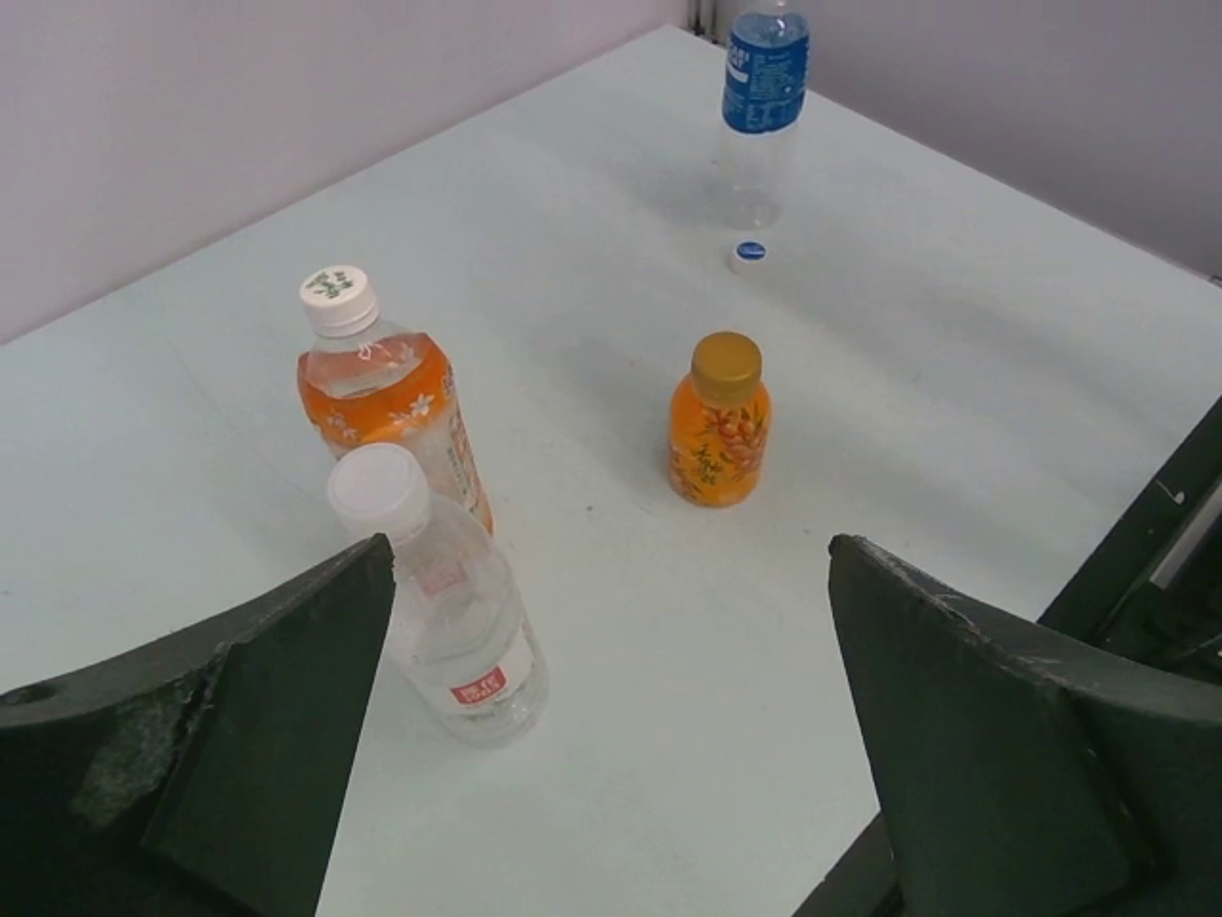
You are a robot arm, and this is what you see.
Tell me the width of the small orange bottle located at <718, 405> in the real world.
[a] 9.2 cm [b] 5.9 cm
b
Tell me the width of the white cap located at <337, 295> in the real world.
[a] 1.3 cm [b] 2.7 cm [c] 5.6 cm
b
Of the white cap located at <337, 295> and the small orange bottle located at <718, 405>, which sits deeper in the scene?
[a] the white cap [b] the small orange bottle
b
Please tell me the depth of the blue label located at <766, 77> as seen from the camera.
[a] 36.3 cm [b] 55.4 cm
b
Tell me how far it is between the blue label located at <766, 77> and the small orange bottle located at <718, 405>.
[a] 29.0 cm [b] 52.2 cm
a
